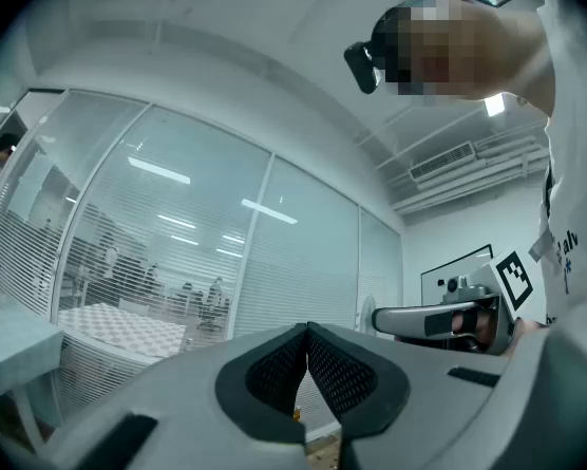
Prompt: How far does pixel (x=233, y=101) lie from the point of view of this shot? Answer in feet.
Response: 4.1 feet

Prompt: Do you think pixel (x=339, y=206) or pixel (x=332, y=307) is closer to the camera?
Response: pixel (x=332, y=307)

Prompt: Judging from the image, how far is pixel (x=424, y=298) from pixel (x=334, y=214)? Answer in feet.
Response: 5.2 feet

